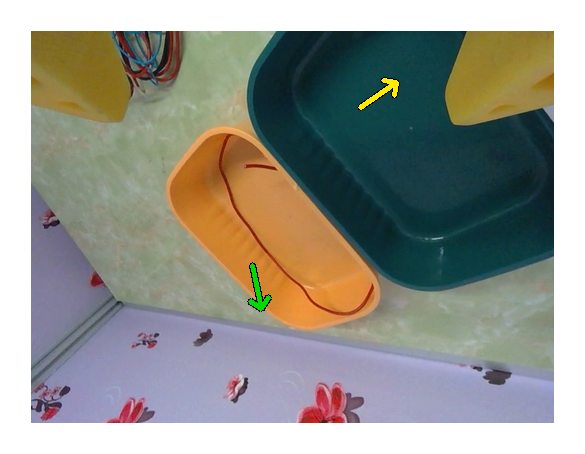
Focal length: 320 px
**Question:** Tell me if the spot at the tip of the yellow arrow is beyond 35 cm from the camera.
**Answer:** No.

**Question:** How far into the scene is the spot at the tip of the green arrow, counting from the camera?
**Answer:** About 52.6 cm.

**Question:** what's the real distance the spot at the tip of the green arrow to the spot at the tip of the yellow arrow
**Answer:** About 39.1 cm.

